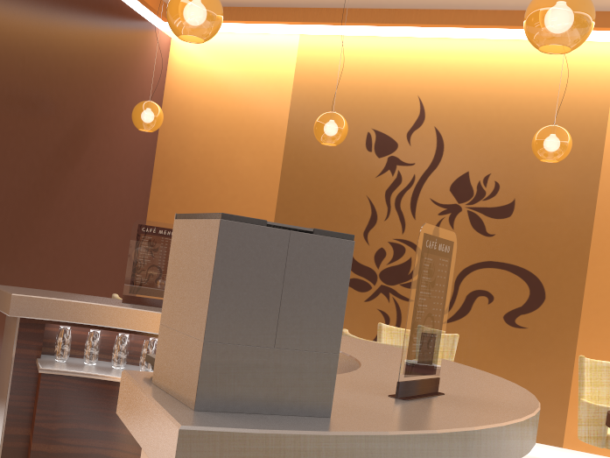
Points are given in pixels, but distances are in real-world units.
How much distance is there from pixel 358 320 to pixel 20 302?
16.2 ft

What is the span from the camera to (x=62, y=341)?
336 centimetres

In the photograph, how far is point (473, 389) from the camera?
220 centimetres

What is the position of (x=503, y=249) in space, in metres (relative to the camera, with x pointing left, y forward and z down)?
(-1.89, 7.54, 0.20)

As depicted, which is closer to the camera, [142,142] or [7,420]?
[7,420]

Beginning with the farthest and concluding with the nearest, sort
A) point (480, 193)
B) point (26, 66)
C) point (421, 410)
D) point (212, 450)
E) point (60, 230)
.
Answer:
1. point (480, 193)
2. point (60, 230)
3. point (26, 66)
4. point (421, 410)
5. point (212, 450)

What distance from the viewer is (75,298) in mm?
3574

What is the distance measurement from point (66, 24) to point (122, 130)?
1454 mm

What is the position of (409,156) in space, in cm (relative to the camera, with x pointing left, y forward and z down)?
(-104, 790, -72)

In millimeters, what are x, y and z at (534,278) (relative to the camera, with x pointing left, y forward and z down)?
(-2153, 7438, 474)

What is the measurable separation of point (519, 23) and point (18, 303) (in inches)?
218

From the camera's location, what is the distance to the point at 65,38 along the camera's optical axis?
267 inches

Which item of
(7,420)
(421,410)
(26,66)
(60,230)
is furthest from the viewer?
(60,230)

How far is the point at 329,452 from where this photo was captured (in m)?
1.29

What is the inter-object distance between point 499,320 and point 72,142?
4.35 m

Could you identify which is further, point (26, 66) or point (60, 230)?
point (60, 230)

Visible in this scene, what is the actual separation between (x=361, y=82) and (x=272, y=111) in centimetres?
98

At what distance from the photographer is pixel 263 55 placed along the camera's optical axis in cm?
846

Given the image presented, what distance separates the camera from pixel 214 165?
27.9ft

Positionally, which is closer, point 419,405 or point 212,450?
point 212,450

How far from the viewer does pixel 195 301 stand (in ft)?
4.47

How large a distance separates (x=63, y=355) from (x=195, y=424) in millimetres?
2364

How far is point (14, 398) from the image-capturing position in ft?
11.0
